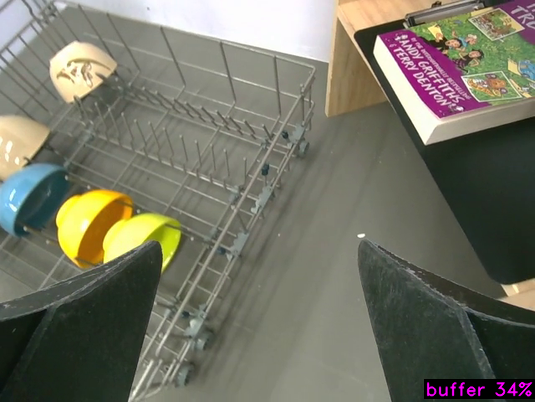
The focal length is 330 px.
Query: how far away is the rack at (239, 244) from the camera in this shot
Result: 0.468 m
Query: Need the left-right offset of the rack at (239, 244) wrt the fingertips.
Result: 0.036 m to the left
